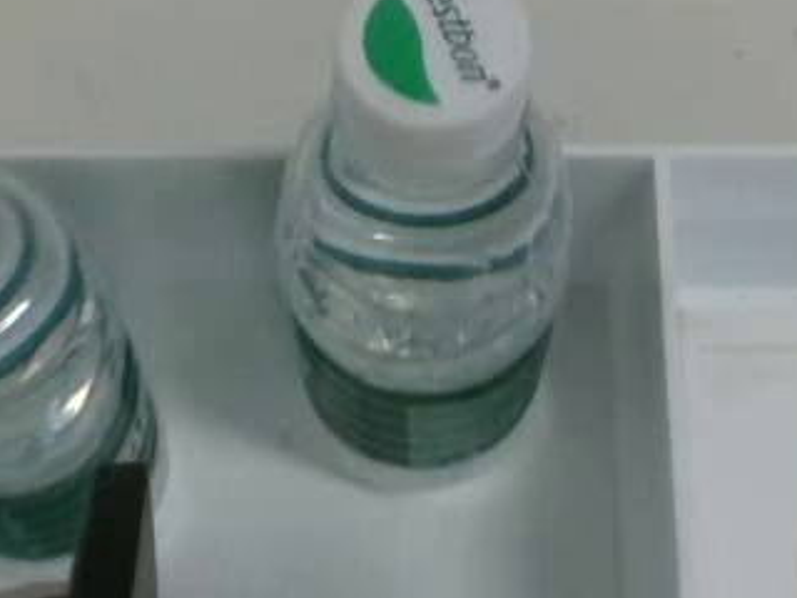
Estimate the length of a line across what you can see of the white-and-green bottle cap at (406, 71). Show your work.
Physical span ≈ 3.1 cm
Endpoints: (334, 71), (529, 71)
Span in the image = 529 - 334 = 195 px
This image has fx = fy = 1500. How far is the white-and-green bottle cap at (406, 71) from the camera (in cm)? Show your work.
Distance = focal length · physical span / span in the image = 1500 · 3.1 / 195 = 23.8 cm
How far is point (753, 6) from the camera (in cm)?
46.6
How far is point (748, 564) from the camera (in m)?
0.325
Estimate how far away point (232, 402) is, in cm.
42.3
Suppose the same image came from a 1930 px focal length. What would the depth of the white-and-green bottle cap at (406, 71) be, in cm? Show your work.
Distance = focal length · physical span / span in the image = 1930 · 3.1 / 195 = 30.7 cm
